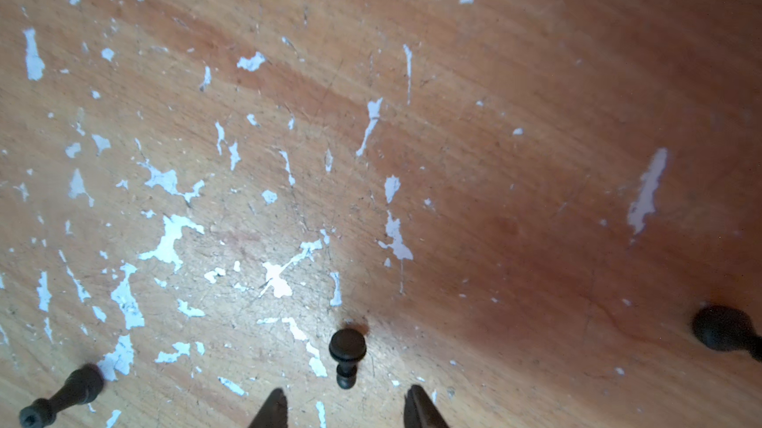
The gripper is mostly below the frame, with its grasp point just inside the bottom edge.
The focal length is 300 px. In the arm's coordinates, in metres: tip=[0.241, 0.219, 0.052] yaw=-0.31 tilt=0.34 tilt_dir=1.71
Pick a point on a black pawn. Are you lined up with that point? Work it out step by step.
Black pawn: pixel (347, 346)
Going straight down, the gripper lands at: (359, 358)
Error right in the picture ≈ -0.005 m
Error up in the picture ≈ 0.004 m
Picture right, in the arm's axes = (cos(yaw), sin(yaw)) = (cos(-0.31), sin(-0.31)) = (0.952, -0.305)
Picture up, in the arm's axes = (-sin(yaw), cos(yaw)) = (0.305, 0.952)
Move = error right × picture right + error up × picture up = -0.005 × (0.952, -0.305) + 0.004 × (0.305, 0.952) = (-0.004, 0.005) m
Goal = tip + move = (0.241, 0.219) + (-0.004, 0.005) = (0.237, 0.224) m
Length of the move = √((-0.004)² + 0.005²) = 0.006 m
Lined up (within 0.02 m)? 0.006 < 0.02, so yes
